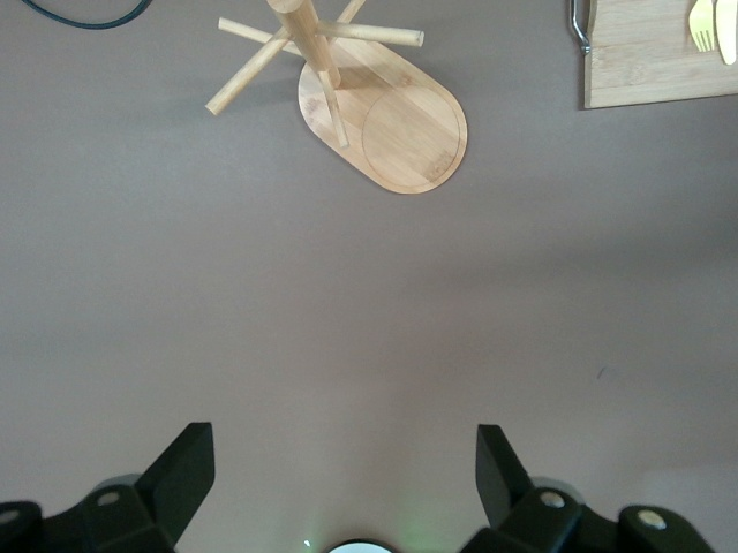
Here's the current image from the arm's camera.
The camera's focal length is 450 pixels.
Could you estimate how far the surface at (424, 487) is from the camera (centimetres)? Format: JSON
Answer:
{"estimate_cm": 68.3}
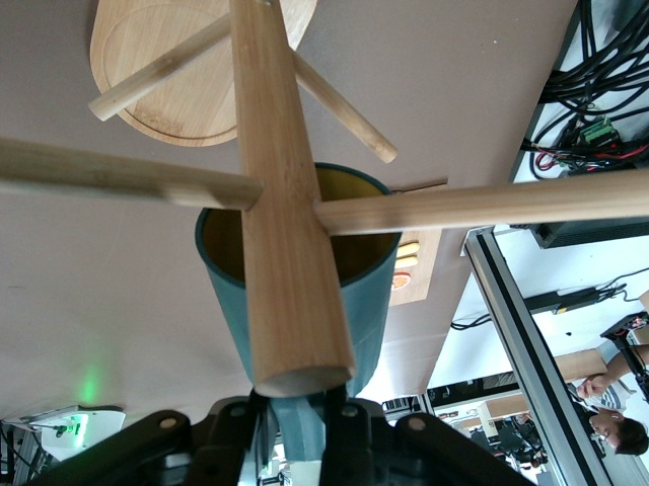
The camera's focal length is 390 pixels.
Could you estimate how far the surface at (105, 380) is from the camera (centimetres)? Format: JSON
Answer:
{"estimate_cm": 89.5}
